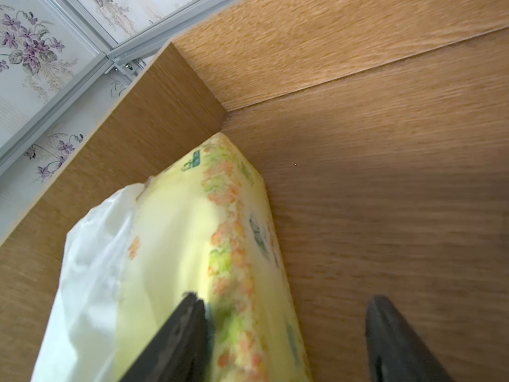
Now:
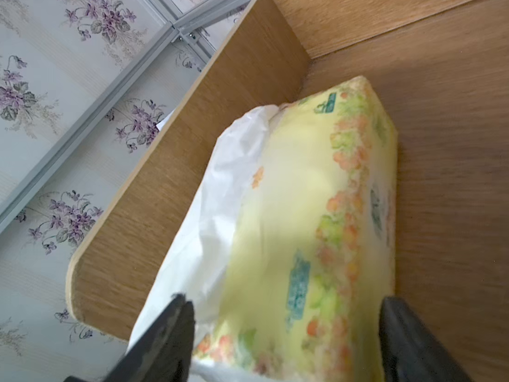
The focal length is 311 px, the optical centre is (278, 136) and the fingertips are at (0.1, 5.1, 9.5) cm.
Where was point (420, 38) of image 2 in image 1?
[321, 104]
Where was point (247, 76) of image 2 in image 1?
[142, 140]
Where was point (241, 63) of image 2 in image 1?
[135, 126]
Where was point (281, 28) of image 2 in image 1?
[190, 82]
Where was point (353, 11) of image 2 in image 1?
[260, 70]
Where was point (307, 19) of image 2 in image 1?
[217, 74]
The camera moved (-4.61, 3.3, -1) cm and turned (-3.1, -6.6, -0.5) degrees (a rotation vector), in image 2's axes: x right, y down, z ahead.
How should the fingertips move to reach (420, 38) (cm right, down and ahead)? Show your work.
Same point in image 1: (321, 104)
Lens distortion: small
Without the rotation = (321, 104) rotated by (3.1, 6.6, 0.5) degrees = (359, 86)
Shift in x = 359 − 420 = -61 px
Pixels from centre = 359 − 278 = 81 px
Depth = (focal length × move right − pixels from centre × move ahead) ÷ shift = (311 × (-4.61) − 81 × (-1)) ÷ (-61) = (-1433.71 − (-81)) ÷ (-61) = -1352.71 ÷ (-61) = 22.2 cm
Right of the camera ≈ 10.1 cm
Down from the camera ≈ -6.5 cm
From the fingertips = (right, down, depth) − fingertips = (10.1, -6.5, 22.2) − (0.1, 5.1, 9.5) = (10.0, -11.6, 12.7) cm
If I closed now, would that point be between the fingertips? no
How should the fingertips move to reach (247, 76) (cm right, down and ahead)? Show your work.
Same point in image 1: (142, 140)
Lens distortion: small
Without the rotation = (142, 140) rotated by (3.1, 6.6, 0.5) degrees = (183, 122)
Shift in x = 183 − 247 = -64 px
Pixels from centre = 183 − 278 = -95 px
Depth = (focal length × move right − pixels from centre × move ahead) ÷ shift = (311 × (-4.61) − (-95) × (-1)) ÷ (-64) = (-1433.71 − 95) ÷ (-64) = -1528.71 ÷ (-64) = 23.9 cm
Right of the camera ≈ -2.4 cm
Down from the camera ≈ -4.3 cm
From the fingertips = (right, down, depth) − fingertips = (-2.4, -4.3, 23.9) − (0.1, 5.1, 9.5) = (-2.5, -9.4, 14.4) cm
If I closed now, would that point be between the fingertips? no
